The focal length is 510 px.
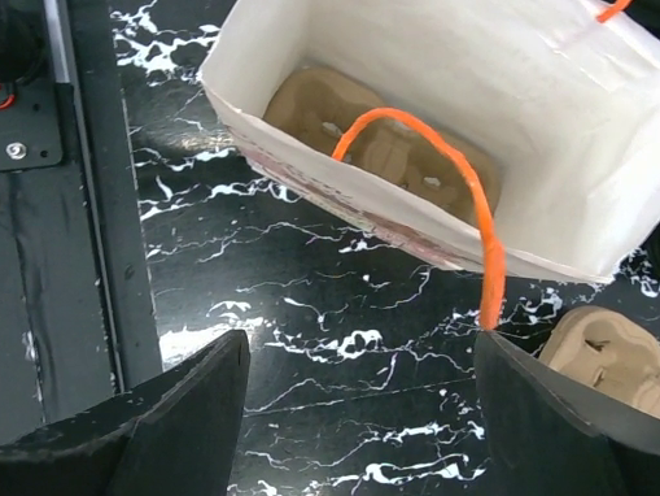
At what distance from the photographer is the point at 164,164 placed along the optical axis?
0.47 meters

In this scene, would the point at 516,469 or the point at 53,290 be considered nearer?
the point at 516,469

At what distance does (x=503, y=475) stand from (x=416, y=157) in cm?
35.8

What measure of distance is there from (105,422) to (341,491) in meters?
0.45

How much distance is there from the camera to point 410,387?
19.17 inches

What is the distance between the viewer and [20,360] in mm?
455

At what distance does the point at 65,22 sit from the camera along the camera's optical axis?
47.1 centimetres

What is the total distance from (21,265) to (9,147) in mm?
101

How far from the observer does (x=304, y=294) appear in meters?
0.48

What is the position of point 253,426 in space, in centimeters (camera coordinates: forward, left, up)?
(47.4, 7.1, -16.7)

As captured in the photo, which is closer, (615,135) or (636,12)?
(615,135)

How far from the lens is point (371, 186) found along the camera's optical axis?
0.23 meters

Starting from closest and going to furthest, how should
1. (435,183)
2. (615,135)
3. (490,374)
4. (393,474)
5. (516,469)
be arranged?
(516,469)
(490,374)
(615,135)
(435,183)
(393,474)

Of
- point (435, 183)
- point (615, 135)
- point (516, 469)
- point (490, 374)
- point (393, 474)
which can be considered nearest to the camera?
point (516, 469)

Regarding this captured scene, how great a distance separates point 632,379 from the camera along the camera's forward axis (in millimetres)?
450

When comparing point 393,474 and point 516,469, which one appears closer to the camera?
point 516,469

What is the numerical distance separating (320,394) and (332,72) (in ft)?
0.94

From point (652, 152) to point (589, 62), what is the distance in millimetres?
58

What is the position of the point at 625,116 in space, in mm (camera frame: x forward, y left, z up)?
(262, -157, 70)

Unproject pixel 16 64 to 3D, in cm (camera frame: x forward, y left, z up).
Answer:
(42.4, 24.7, 14.5)

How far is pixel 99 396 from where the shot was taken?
0.46m

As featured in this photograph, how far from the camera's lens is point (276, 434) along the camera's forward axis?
475mm

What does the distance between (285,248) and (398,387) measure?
0.17 metres
